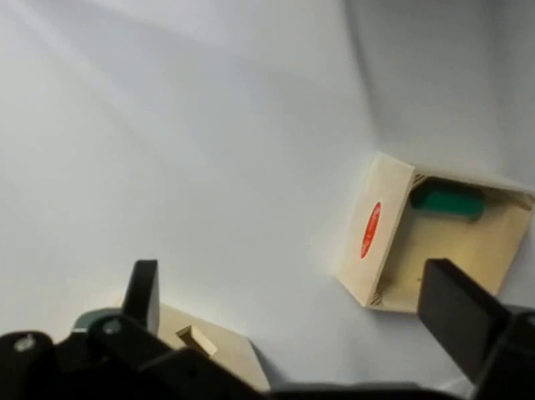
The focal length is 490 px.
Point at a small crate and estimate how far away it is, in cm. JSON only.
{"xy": [383, 241], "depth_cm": 42.1}
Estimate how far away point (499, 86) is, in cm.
44.3
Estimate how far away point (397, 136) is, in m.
0.444
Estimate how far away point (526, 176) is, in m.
0.485
